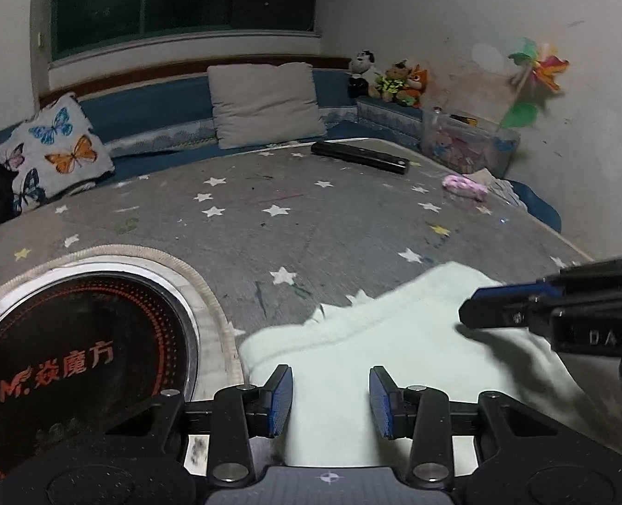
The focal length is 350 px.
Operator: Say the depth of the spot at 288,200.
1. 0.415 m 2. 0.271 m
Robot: 1
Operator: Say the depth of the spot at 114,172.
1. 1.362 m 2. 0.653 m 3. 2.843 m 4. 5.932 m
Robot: 1
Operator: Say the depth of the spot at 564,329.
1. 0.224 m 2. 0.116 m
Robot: 2
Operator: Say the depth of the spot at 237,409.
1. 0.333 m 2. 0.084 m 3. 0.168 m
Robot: 2
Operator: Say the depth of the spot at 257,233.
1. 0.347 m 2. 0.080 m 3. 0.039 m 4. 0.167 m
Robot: 1
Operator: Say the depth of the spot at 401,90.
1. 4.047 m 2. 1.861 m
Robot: 2
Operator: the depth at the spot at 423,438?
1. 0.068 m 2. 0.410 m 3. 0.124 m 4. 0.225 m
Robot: 1
